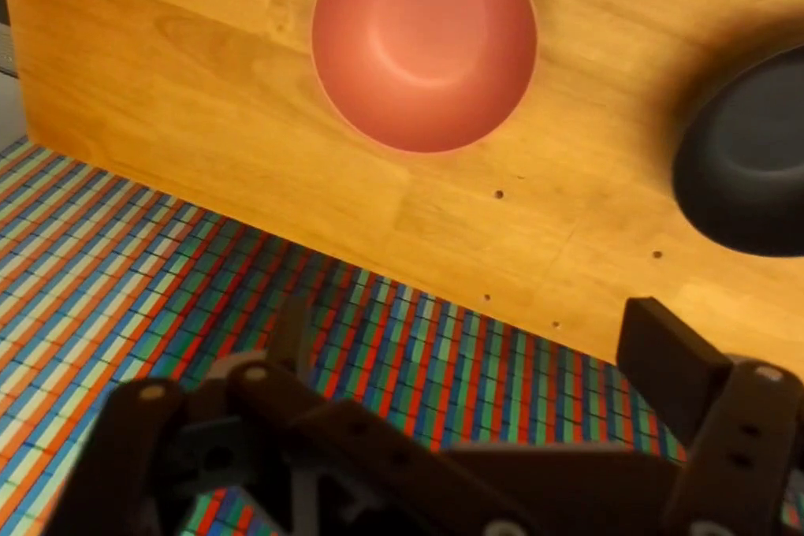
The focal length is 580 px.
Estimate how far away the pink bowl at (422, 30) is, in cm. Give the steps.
Real size ≈ 18.3 cm
Opposite edges: (314, 60), (534, 60)
Apparent size = 534 - 314 = 220 px
Distance from the camera = focal length · real size / apparent size = 580 · 18.3 / 220 = 48.2 cm
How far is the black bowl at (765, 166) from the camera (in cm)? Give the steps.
Real size ≈ 15.2 cm
Opposite edges: (765, 59), (765, 255)
Apparent size = 255 - 59 = 196 px
Distance from the camera = focal length · real size / apparent size = 580 · 15.2 / 196 = 45.0 cm
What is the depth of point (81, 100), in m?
0.638
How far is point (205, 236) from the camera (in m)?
0.886
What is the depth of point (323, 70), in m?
0.504
